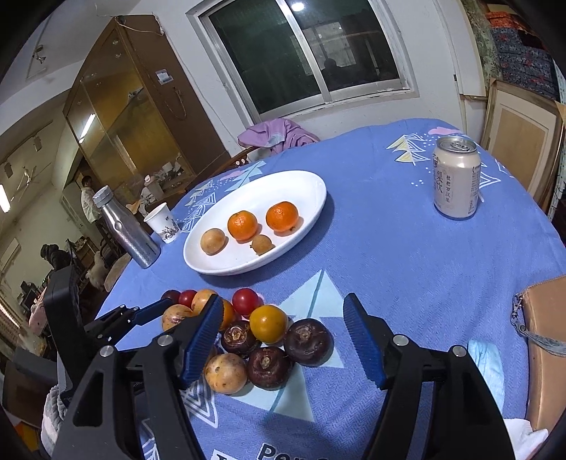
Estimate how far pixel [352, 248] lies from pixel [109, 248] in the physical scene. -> 2388 mm.
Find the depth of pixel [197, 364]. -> 73 mm.
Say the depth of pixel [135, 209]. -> 1424 mm.
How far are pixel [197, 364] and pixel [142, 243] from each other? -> 472 mm.
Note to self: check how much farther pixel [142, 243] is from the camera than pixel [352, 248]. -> 179 mm.
